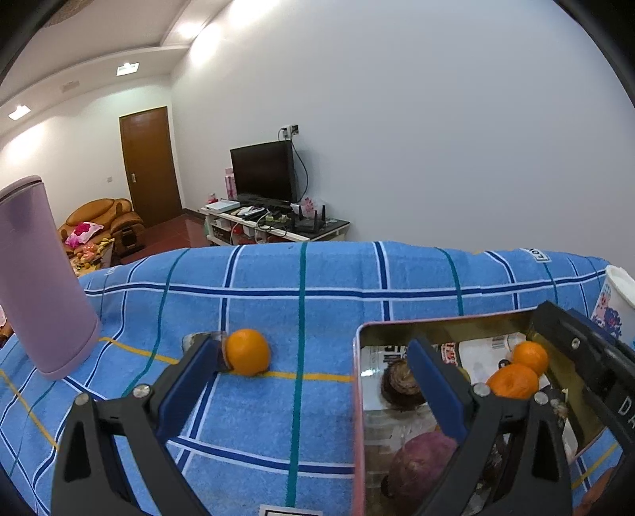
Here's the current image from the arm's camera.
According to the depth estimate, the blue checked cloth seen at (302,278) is 24 cm from the camera.
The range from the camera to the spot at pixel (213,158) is 248 cm.
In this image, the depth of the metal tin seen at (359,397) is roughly 12 cm.
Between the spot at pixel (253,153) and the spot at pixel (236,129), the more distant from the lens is the spot at pixel (236,129).
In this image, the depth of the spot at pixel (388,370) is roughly 16 cm.
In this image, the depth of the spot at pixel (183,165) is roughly 330 cm.
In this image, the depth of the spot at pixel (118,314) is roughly 24 cm.
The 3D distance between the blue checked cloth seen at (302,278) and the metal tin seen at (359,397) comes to 13 cm.
